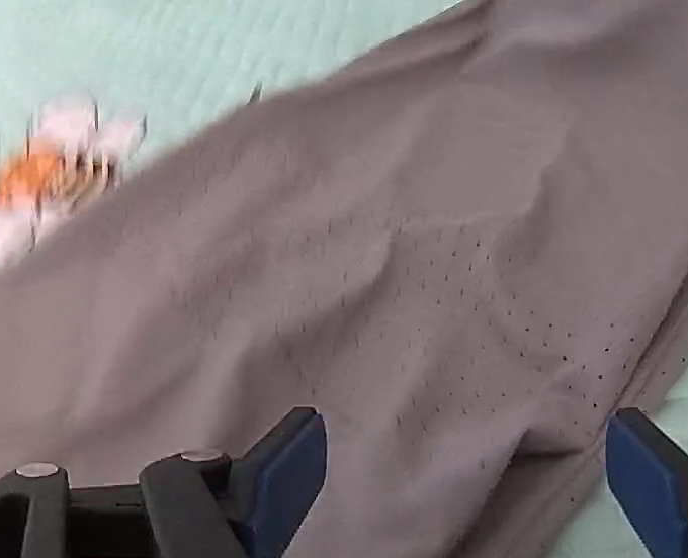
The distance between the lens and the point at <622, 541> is 17.2 centimeters.
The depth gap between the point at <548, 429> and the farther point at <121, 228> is 8.8 centimeters.
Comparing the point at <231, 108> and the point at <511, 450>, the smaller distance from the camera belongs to the point at <511, 450>.
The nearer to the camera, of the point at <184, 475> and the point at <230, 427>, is the point at <184, 475>.
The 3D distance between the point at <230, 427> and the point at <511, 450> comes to 7.9 centimeters.
